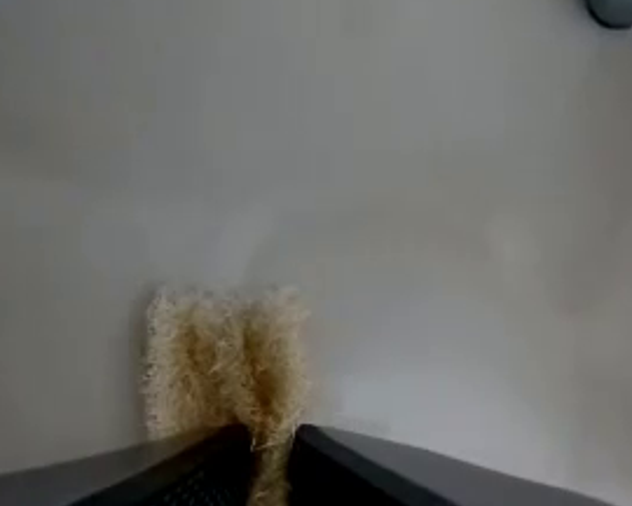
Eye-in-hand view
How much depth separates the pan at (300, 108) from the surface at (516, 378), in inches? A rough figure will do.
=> 1
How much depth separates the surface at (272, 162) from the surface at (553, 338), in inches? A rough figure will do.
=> 1
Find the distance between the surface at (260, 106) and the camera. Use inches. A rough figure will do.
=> 4
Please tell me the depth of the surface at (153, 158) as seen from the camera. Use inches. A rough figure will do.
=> 4
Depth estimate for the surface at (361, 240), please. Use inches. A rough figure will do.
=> 4
